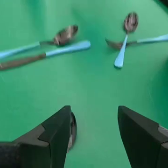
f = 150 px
> Estimate the true distance between the spot at (38, 61) and the spot at (135, 146).
1: 1197 mm
2: 450 mm
3: 276 mm
4: 734 mm
3
> What's the distance to the spot at (67, 58) from the camera position?
1: 320 mm
2: 503 mm
1
> Say how far the spot at (67, 58) is from the spot at (115, 82).
1: 493 mm
2: 111 mm
3: 53 mm
4: 234 mm
2
> Is the spot at (93, 134) more in the foreground than the spot at (136, 28)?
1: No
2: Yes
2
> distance from camera to the spot at (135, 146)?
1: 80 mm
2: 679 mm
3: 333 mm
4: 164 mm
1
> Camera-to-spot at (38, 61) range?
1: 314 mm
2: 565 mm
3: 175 mm
1
